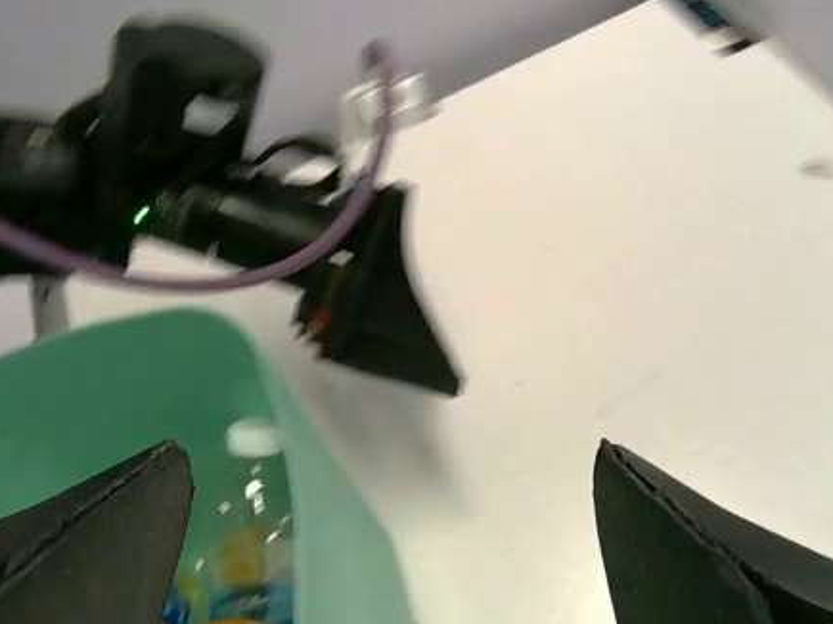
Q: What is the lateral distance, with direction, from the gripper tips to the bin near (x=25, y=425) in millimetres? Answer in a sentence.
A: My estimate is 205 millimetres left.
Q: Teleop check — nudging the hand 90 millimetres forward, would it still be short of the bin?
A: yes
